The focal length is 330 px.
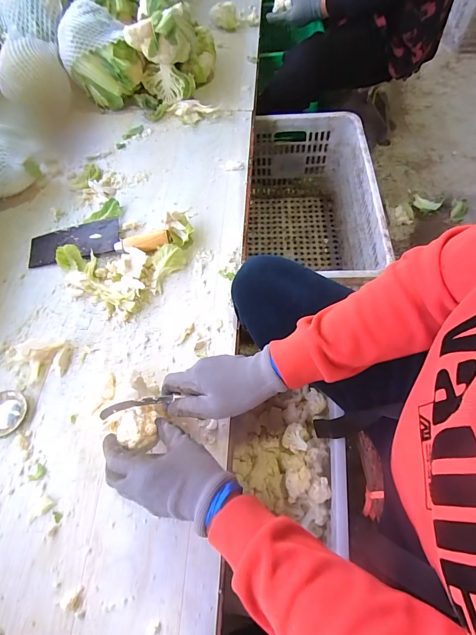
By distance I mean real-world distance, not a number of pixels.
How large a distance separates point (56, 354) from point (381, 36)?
44.47 inches

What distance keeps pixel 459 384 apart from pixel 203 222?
1.767 feet

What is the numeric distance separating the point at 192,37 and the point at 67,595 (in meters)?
1.09

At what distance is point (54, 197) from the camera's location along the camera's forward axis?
70.3cm

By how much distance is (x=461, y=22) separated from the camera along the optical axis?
4.655 feet

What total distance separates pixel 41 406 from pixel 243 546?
370 millimetres

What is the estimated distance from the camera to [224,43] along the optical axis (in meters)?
1.00

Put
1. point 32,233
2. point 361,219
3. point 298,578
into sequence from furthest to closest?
point 361,219 > point 32,233 > point 298,578

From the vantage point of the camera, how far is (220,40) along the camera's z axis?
3.262 feet

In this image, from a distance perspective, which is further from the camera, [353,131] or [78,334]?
[353,131]

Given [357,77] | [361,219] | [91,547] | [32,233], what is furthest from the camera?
[357,77]

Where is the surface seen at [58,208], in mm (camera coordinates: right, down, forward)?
(-367, -225, 685)

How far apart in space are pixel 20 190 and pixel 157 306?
40.1cm

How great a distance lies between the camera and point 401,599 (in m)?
0.28

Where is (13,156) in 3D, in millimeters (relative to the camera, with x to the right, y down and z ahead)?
(-435, -312, 647)

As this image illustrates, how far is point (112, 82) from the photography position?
77.6 cm

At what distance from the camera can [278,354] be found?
0.38 metres

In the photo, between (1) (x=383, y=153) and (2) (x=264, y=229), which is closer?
(2) (x=264, y=229)

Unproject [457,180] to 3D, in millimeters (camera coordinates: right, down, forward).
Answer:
(753, -470, 1119)

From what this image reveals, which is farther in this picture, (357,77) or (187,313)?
(357,77)

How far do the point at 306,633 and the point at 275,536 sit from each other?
2.64 inches

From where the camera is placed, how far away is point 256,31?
40.78 inches

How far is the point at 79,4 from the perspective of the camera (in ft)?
2.43
